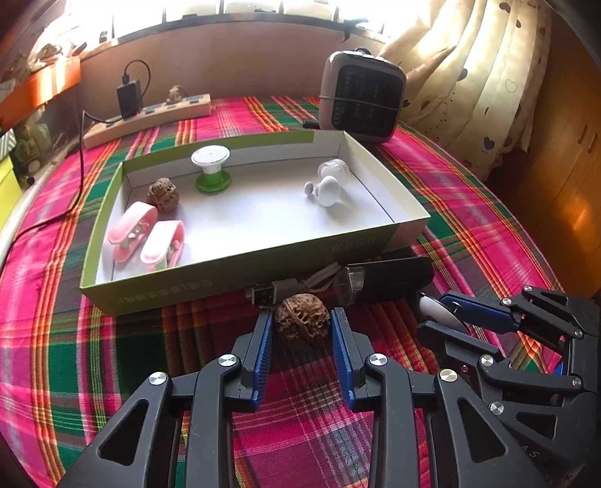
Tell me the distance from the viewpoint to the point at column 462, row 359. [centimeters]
8.7
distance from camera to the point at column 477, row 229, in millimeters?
225
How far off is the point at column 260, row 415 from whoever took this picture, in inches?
3.7
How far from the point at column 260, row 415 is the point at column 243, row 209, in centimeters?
15.0
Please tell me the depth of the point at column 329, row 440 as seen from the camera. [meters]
0.089
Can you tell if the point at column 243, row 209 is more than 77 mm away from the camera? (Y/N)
Y
